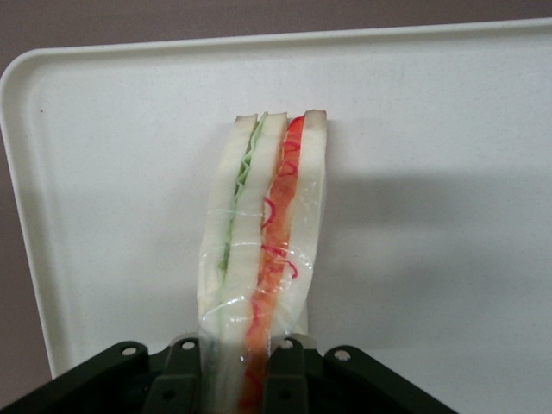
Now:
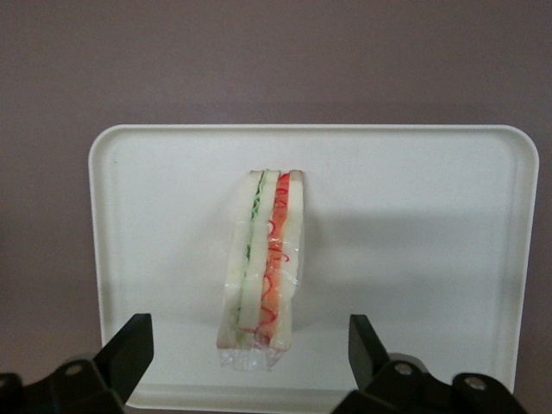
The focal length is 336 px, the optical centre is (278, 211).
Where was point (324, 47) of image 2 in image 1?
out of view
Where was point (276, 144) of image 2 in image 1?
[274, 70]
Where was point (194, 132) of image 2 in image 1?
[149, 58]
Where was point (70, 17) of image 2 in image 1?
out of view
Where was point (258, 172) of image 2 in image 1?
[248, 119]
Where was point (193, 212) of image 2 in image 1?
[158, 181]
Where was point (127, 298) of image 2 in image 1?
[79, 302]
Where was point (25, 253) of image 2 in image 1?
out of view
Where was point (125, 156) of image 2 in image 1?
[53, 101]
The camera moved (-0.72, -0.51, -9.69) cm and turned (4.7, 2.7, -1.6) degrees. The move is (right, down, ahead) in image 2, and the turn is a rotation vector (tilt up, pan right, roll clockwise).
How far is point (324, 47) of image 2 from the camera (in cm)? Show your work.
Same point in image 1: out of view, so can't triangulate
Estimated depth ≈ 27.4 cm
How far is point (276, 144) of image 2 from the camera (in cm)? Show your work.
Same point in image 1: (274, 70)
Lens distortion: small
Corrected for the turn = (274, 70) rotated by (-4.7, -2.7, 1.6) degrees = (262, 101)
Disparity in y = 101 − 144 = -43 px
Pixels from centre = 101 − 211 = -110 px
Depth = (focal length × move down − pixels from centre × move ahead) / disparity = (336 × (-0.51) − (-110) × (-9.69)) / (-43) = (-171.36 − 1065.9) / (-43) = -1237.26 / (-43) = 28.8 cm
